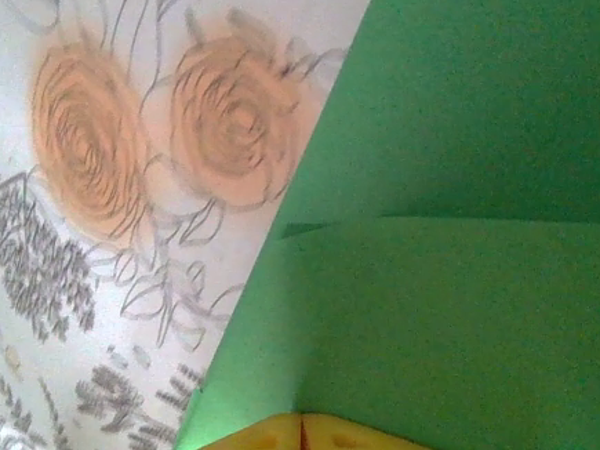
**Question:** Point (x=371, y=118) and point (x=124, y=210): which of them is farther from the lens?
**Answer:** It's point (x=124, y=210).

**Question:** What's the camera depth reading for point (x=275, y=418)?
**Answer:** Point (x=275, y=418) sits about 8.6 cm away.

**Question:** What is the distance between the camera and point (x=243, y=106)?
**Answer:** It's 8.1 cm away.

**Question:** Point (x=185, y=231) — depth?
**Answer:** About 9.8 cm.

